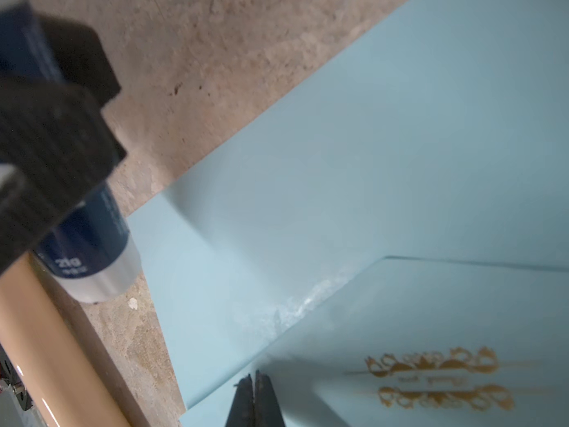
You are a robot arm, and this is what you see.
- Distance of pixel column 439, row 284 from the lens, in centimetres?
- Seen from the camera, pixel column 439, row 284 lies at a depth of 7.2 cm.
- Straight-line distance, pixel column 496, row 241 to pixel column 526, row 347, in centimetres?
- Measured point to point, pixel column 496, row 241 and pixel column 526, row 347 are 2.3 cm apart.
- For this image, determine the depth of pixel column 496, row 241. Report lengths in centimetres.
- Along the camera's viewing axis, pixel column 496, row 241 is 6.8 cm out.
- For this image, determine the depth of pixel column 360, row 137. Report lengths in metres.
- The estimated depth of pixel column 360, row 137 from the camera is 0.080 m.
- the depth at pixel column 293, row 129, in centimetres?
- The distance between the lens and pixel column 293, row 129 is 8.9 cm.
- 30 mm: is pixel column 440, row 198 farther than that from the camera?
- yes
